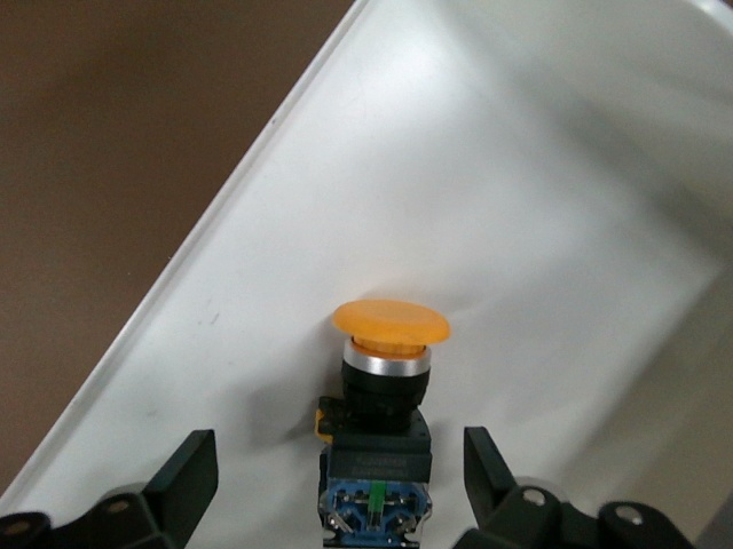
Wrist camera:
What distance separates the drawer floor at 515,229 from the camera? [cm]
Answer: 16.5 cm
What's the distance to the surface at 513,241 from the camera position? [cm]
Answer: 16.6 cm
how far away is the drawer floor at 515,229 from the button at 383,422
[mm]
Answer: 85 mm
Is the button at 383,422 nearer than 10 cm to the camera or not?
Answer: Nope
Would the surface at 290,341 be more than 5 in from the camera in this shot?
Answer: Yep
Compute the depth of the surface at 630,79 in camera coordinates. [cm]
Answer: 13.9 cm
